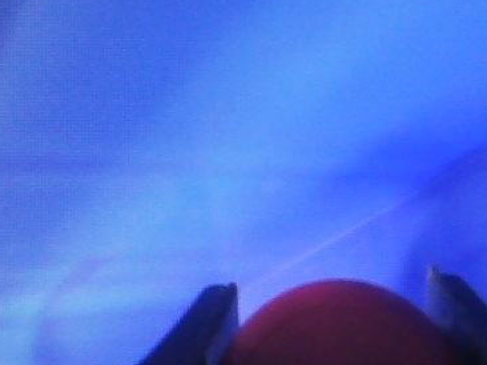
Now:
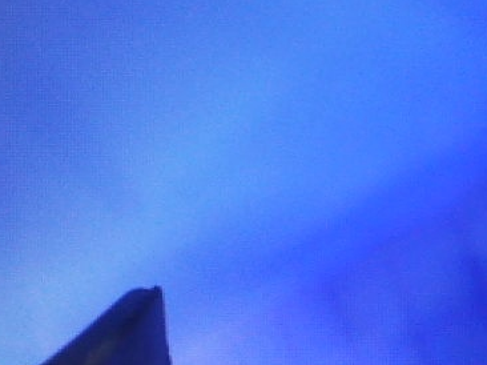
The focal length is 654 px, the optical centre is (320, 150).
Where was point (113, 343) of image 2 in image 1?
on the gripper
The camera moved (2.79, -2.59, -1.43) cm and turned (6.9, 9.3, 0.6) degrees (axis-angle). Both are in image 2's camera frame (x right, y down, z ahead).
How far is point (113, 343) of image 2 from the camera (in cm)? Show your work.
Match in image 1: it moves with the camera, so can't triangulate
Estimated depth ≈ 9.2 cm
